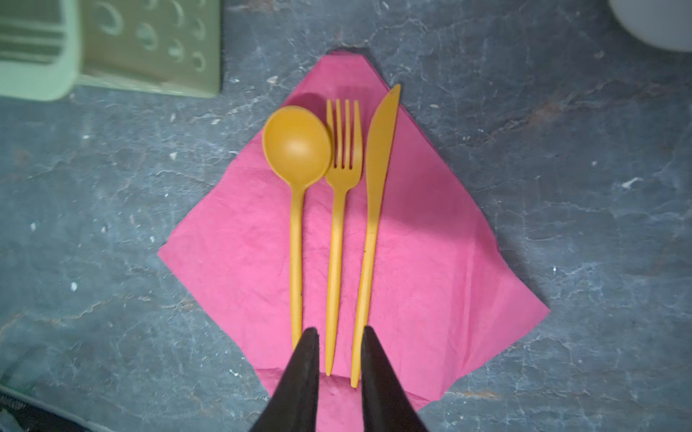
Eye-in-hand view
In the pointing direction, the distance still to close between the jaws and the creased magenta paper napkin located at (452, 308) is 1.8 inches.
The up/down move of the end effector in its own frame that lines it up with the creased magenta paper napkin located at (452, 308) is 1.3 inches down.
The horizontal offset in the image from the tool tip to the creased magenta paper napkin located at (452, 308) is 2.9 inches right.
